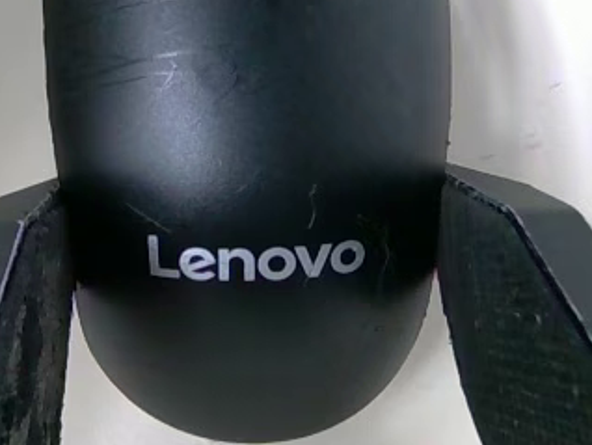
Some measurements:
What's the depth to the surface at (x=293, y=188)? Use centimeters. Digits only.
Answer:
8.3
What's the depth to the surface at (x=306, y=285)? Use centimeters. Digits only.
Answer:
8.5
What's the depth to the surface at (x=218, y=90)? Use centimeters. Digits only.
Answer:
8.2
